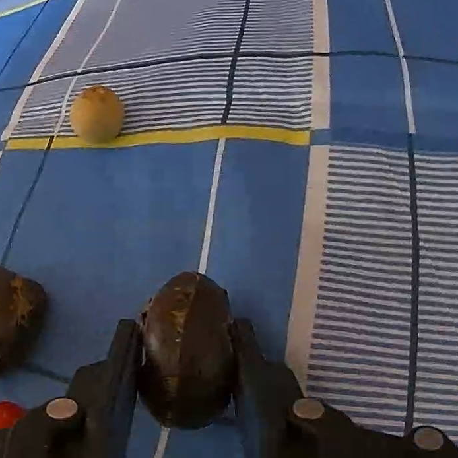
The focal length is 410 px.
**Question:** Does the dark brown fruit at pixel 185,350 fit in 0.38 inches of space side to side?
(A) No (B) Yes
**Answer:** A

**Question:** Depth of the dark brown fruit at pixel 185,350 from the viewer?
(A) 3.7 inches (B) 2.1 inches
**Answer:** A

